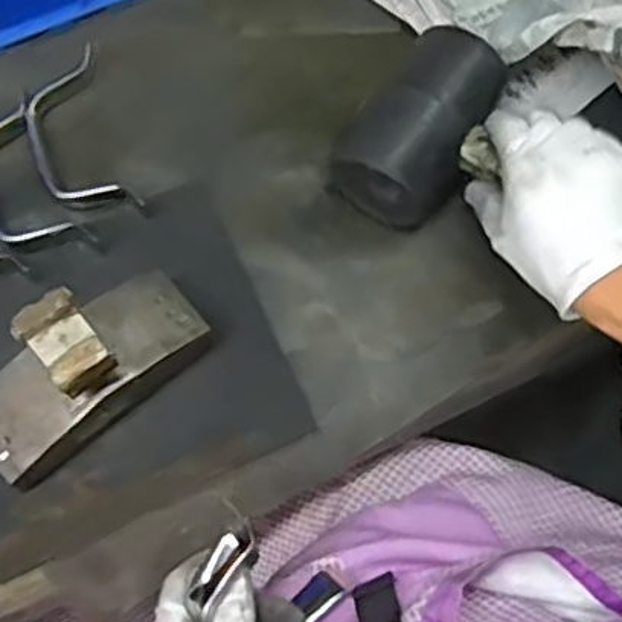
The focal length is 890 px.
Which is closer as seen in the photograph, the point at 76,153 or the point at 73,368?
the point at 73,368

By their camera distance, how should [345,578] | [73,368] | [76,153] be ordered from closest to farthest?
[73,368] < [345,578] < [76,153]

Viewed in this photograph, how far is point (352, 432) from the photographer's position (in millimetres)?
547

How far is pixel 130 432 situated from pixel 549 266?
0.257 metres

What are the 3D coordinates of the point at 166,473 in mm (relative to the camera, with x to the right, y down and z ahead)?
(-86, 96, 528)

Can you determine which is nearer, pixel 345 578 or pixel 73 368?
pixel 73 368

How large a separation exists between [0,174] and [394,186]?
0.840ft

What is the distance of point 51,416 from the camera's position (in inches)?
18.80

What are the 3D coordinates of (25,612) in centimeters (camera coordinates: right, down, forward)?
(-16.6, 17.4, 51.5)

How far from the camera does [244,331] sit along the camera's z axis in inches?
21.88

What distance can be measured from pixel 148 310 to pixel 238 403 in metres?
0.086

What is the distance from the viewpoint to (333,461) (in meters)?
0.543

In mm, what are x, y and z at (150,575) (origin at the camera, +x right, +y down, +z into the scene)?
(-95, 155, 523)

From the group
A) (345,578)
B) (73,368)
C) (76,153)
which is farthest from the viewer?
(76,153)

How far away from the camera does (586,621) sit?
17.02 inches

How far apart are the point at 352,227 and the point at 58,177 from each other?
0.642ft

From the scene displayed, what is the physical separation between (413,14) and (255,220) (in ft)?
0.614

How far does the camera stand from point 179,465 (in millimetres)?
530

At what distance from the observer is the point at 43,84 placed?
0.584 metres

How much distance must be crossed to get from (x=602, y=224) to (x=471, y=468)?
0.186 meters

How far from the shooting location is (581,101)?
612 millimetres

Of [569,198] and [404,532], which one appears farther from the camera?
[404,532]

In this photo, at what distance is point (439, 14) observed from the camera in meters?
0.613
